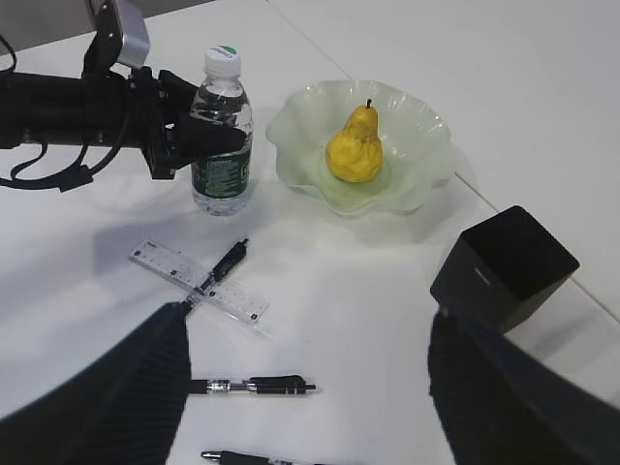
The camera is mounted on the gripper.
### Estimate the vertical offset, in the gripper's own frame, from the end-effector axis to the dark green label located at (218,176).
Move 9.5 cm down.

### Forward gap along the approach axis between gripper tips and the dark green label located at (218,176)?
Close to 36.5 cm.

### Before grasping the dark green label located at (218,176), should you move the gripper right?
No.

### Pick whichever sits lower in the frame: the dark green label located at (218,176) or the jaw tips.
The jaw tips are lower in the frame.

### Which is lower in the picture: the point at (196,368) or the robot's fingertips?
The point at (196,368) is lower in the picture.

